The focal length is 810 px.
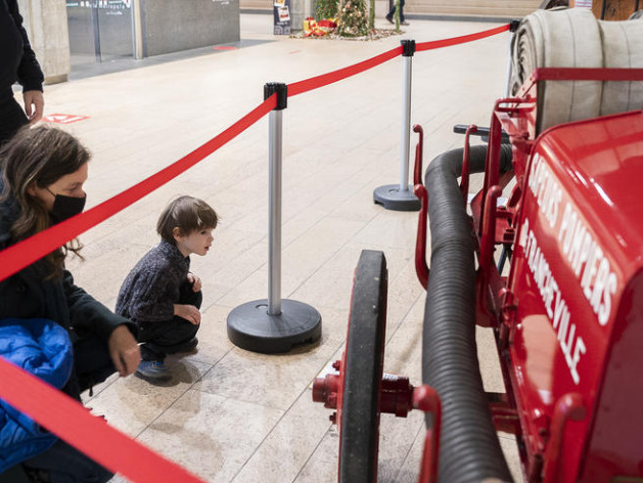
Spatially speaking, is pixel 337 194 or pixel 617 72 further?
pixel 337 194

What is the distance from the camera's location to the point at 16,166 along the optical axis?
2.10m

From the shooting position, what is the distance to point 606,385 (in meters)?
1.32

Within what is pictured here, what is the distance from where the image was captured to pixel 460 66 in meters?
11.6

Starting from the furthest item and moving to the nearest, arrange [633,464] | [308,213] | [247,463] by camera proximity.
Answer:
1. [308,213]
2. [247,463]
3. [633,464]

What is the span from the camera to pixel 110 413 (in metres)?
2.69

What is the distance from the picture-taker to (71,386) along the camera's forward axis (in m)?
2.21

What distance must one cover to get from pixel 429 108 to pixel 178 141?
9.12ft

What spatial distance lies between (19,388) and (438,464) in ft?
2.40

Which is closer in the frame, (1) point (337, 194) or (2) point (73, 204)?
(2) point (73, 204)

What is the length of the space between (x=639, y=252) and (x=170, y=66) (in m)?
10.7

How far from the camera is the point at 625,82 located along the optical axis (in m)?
2.22

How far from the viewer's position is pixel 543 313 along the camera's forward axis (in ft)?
6.24

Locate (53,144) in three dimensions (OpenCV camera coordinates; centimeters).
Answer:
(-71, -26, 212)

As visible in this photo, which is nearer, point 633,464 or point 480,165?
point 633,464

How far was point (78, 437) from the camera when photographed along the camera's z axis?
121 cm

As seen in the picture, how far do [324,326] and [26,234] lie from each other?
152 cm

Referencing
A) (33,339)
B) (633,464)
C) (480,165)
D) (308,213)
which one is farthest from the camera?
(308,213)

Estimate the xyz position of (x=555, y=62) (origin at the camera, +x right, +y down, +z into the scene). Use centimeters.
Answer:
(67, -51, 228)

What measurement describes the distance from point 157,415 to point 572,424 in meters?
1.60

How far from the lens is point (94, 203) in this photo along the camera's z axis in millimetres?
4891

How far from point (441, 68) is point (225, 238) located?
25.4 ft

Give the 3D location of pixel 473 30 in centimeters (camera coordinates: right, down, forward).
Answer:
(351, -487, 1843)
